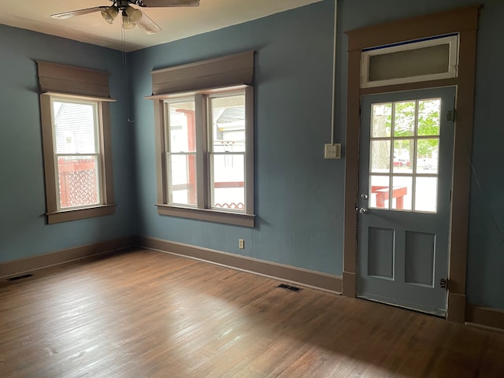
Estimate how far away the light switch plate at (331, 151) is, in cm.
344.3
